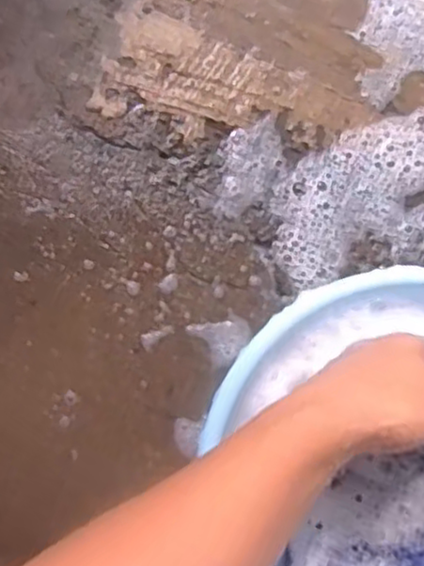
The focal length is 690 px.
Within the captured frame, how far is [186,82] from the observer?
0.570m

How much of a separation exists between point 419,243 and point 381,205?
43 millimetres

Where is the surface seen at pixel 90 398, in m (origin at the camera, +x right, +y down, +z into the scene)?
(-0.096, 0.090, 0.540)

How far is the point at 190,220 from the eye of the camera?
0.557 m

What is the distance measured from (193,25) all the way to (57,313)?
0.269m

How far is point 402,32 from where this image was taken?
1.927 feet

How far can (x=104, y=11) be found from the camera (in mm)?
571

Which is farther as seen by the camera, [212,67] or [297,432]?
[212,67]

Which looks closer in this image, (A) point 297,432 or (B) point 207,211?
(A) point 297,432

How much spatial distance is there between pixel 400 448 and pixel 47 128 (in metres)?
0.366

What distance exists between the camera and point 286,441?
325mm

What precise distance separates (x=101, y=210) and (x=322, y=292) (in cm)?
19.6

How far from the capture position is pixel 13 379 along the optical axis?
0.532 m

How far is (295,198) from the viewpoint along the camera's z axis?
569 millimetres

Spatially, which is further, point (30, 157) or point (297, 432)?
point (30, 157)

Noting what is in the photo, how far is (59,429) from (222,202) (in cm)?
22.2

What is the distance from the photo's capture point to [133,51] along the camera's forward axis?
56.9 centimetres

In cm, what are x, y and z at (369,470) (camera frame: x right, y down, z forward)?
(10.6, 12.7, 49.8)

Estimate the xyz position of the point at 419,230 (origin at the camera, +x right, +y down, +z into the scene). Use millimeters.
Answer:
(166, -44, 576)

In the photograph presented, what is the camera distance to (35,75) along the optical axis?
0.559m

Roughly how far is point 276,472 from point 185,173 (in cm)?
30.4
